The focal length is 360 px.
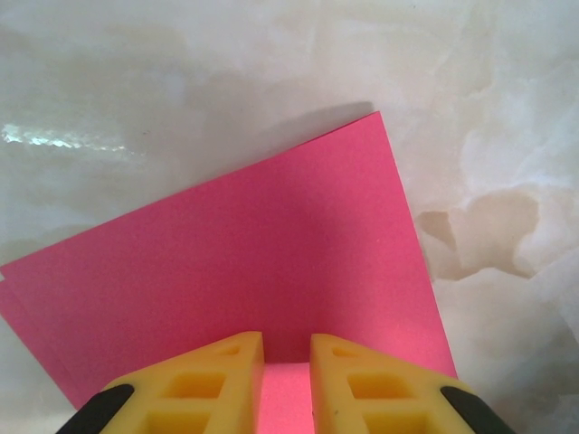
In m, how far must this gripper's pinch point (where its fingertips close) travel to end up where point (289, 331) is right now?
0.005

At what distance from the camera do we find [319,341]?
0.275 feet

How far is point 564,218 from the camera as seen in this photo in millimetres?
108

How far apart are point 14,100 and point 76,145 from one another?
13 mm

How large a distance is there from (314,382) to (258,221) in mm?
40

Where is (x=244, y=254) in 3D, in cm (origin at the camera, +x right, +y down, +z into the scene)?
(-1.0, 0.8, 8.8)

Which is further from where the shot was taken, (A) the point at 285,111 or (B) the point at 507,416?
(B) the point at 507,416

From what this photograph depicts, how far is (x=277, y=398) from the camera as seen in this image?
100 mm

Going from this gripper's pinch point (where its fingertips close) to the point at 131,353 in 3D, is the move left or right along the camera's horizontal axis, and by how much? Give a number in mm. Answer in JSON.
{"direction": "left", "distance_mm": 38}

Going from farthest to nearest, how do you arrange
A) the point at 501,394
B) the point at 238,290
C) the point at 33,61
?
1. the point at 501,394
2. the point at 238,290
3. the point at 33,61

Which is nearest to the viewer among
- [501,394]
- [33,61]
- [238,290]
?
[33,61]

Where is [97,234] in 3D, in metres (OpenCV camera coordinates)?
(-0.042, 0.003, 0.079)

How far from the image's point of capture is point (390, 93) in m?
0.086

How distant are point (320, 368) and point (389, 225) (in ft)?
0.138

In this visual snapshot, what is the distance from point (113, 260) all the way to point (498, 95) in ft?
0.345

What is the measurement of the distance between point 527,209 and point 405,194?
0.135 feet

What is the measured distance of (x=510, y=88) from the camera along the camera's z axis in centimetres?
9.3

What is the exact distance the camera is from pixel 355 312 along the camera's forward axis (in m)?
0.098

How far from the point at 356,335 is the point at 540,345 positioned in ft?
0.225

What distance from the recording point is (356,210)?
92 millimetres

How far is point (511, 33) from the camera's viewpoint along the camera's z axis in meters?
0.090

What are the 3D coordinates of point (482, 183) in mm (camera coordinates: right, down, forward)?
(55, -10, 98)

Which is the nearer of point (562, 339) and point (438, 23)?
point (438, 23)

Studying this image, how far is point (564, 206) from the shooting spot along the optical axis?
0.350ft

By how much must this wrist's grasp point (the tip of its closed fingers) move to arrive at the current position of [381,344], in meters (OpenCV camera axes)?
(0.028, 0.002, 0.009)

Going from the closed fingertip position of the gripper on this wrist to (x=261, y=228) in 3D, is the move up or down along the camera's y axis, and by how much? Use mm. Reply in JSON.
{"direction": "up", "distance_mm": 32}

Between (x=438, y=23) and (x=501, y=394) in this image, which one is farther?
(x=501, y=394)
